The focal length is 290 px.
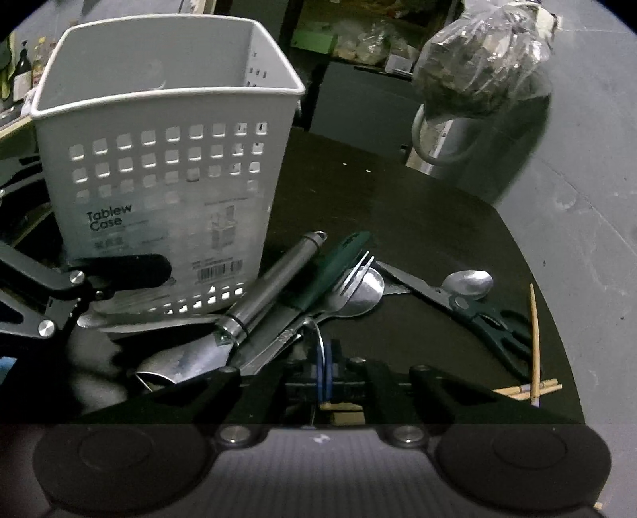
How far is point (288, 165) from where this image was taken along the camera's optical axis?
37.8cm

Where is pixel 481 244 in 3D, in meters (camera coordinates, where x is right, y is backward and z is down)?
(0.219, -0.365, -0.044)

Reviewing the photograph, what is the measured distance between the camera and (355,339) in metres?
0.200

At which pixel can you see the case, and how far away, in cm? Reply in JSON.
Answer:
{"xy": [159, 167], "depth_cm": 9.7}

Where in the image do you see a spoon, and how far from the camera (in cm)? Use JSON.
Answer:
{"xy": [366, 295], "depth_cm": 23.2}

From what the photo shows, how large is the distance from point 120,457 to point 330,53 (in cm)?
203.4

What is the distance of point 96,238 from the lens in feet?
0.315

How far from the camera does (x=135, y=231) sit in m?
0.108

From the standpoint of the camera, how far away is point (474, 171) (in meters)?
0.638

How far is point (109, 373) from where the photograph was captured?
0.433ft

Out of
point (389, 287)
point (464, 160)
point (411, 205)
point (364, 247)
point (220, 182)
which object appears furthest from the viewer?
point (464, 160)

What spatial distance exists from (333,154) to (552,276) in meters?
0.383

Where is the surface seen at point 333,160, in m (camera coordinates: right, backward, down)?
(0.017, -0.433, -0.179)

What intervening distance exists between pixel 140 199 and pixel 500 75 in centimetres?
49.2

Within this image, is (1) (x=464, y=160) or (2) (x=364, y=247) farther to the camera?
(1) (x=464, y=160)

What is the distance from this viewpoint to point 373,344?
201 millimetres

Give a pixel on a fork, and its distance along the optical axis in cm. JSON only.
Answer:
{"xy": [350, 279], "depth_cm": 23.8}

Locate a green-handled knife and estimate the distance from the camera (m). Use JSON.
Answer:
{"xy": [339, 262], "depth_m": 0.234}

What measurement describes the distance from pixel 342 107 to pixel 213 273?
1.061 meters

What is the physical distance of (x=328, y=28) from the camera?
1400mm

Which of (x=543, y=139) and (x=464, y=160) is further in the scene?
(x=464, y=160)
